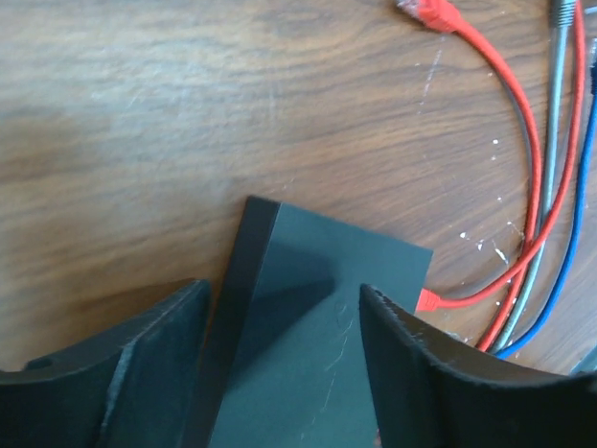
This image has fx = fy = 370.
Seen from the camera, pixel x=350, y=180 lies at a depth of 186mm.
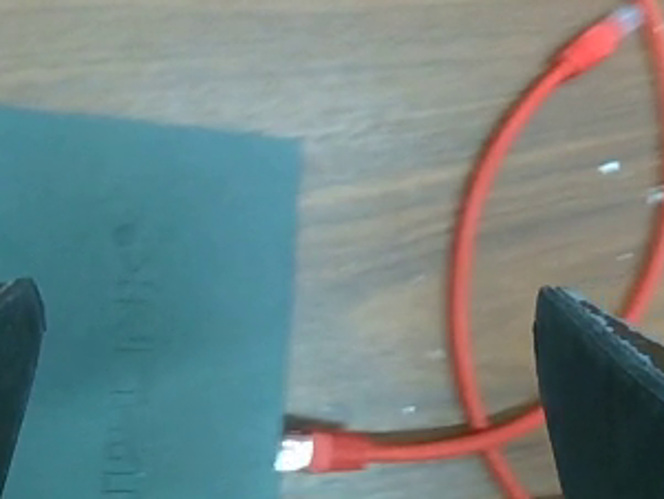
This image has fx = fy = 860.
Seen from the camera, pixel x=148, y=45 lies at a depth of 288mm.
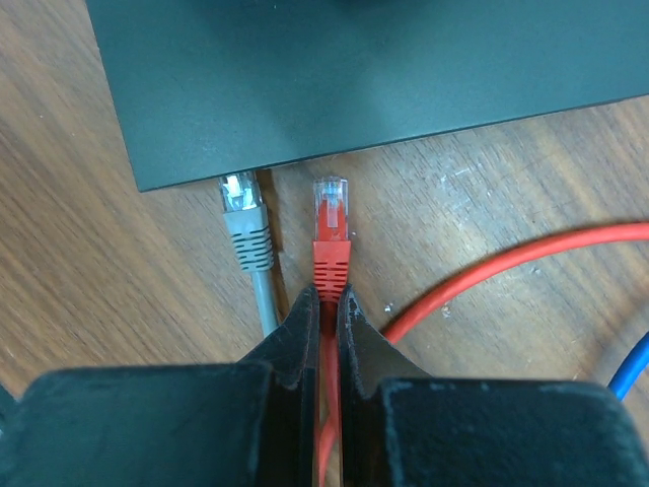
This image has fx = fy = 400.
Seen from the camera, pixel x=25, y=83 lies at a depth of 143mm.
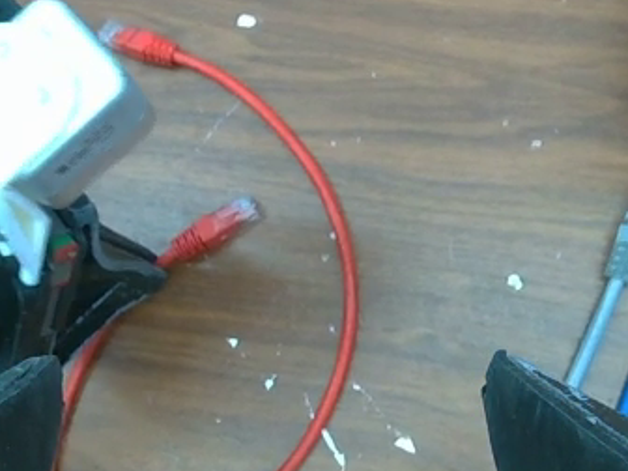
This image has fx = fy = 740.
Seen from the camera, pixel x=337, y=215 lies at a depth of 338mm.
